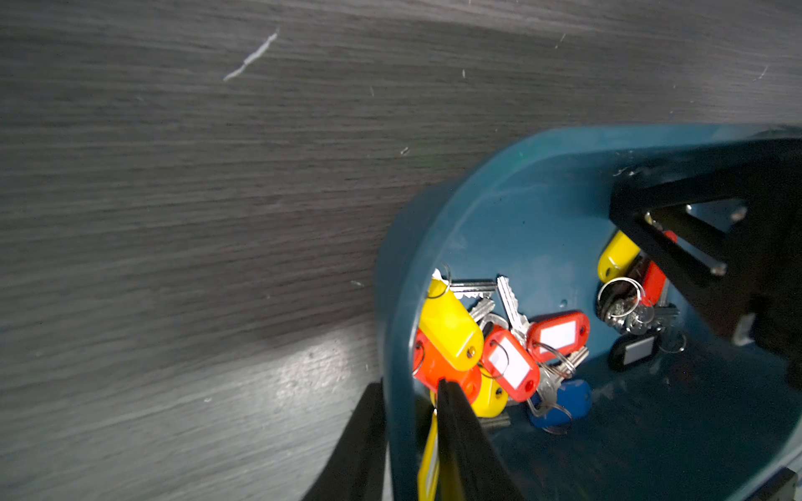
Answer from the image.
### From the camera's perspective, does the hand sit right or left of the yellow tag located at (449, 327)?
left

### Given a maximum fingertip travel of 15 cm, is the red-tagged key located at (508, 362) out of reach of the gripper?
no

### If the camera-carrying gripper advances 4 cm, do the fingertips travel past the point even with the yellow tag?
yes

